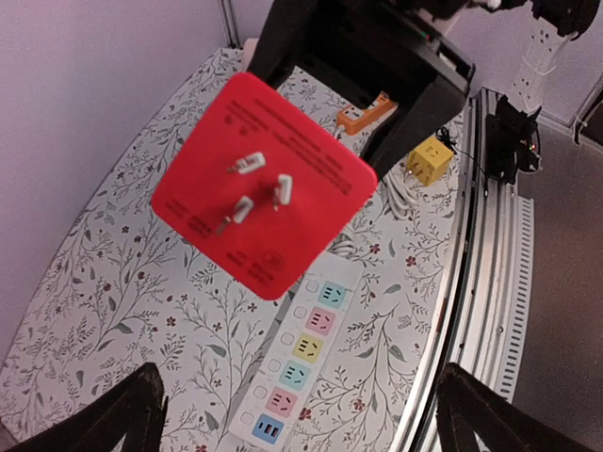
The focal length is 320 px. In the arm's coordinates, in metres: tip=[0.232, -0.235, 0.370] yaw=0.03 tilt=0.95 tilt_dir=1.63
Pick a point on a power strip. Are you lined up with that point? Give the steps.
Power strip: at (265, 418)
Where the gripper would land if it went straight down: (310, 386)
Error right in the picture: about -0.060 m
Error up in the picture: about -0.046 m
Picture right, in the arm's axes = (cos(yaw), sin(yaw)) = (cos(0.03), sin(0.03)) = (1.000, 0.030)
Picture up, in the arm's axes = (-sin(yaw), cos(yaw)) = (-0.030, 1.000)
Move = error right * picture right + error up * picture up = -0.060 * (1.000, 0.030) + (-0.046) * (-0.030, 1.000) = (-0.059, -0.048) m
New position = tip + move = (0.232, -0.235) + (-0.059, -0.048) = (0.173, -0.283) m
Length of the move = sqrt((-0.059)^2 + (-0.048)^2) = 0.076 m
Lined up (within 0.02 m)? 0.076 >= 0.02, so no
